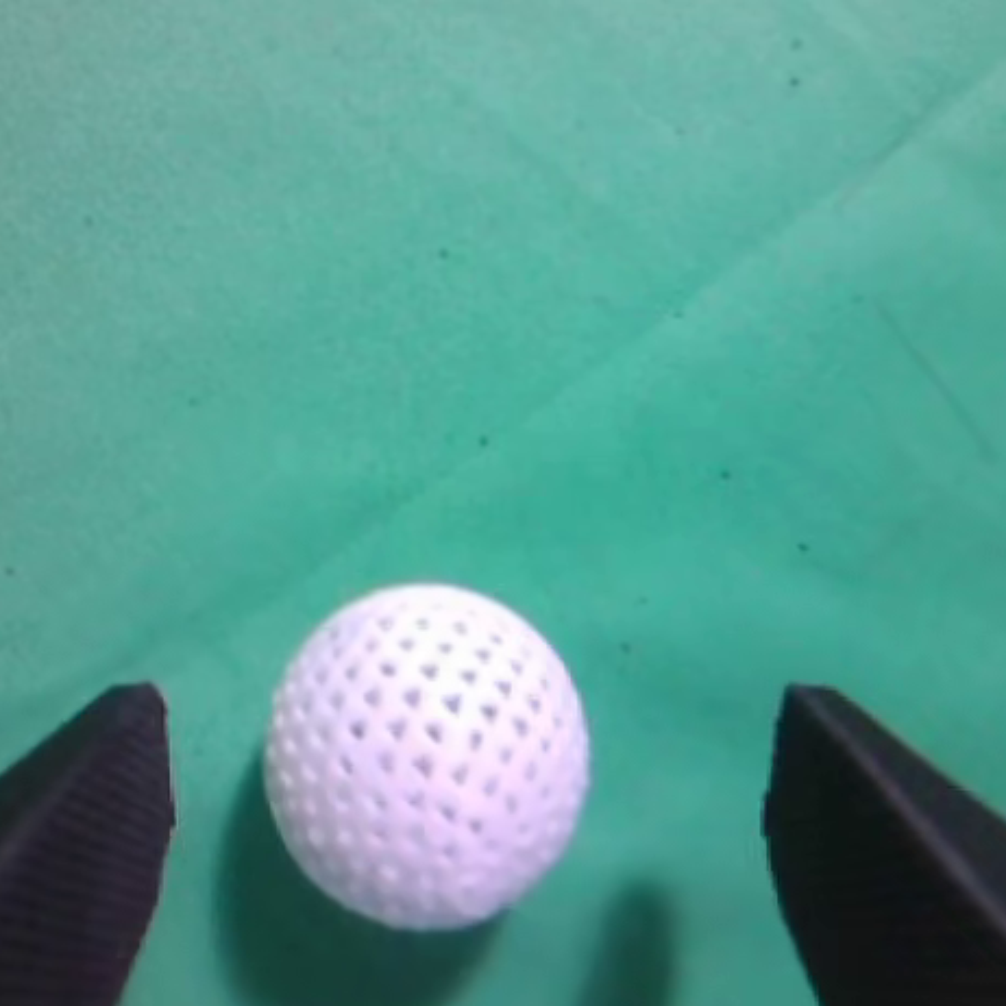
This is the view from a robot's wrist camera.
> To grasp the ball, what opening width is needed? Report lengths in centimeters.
3.9
